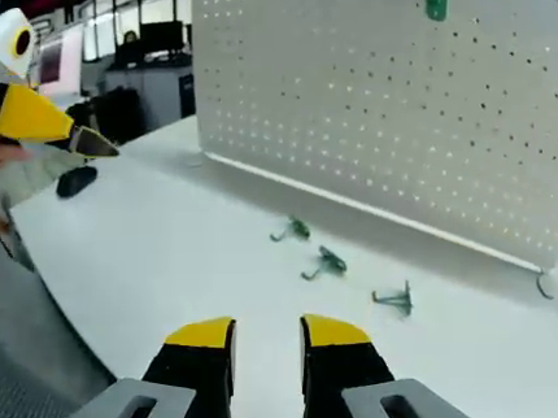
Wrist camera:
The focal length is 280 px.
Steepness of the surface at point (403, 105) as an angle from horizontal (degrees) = 90
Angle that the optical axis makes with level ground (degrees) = 37
